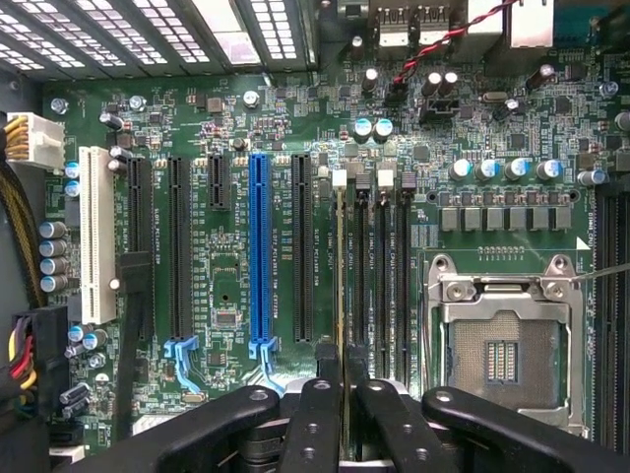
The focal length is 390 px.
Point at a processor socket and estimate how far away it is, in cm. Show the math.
Pixel: (503, 346)
Edges: (423, 343), (584, 344)
Span in pixels = √((584 − 423)² + (344 − 343)²) = 161 px
True span ≈ 7.7 cm
Distance from the camera = focal length × true span / span in pixels = 390 × 7.7 / 161 = 18.7 cm
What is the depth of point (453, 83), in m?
0.177
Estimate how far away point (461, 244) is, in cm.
18.8
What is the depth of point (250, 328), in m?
0.196
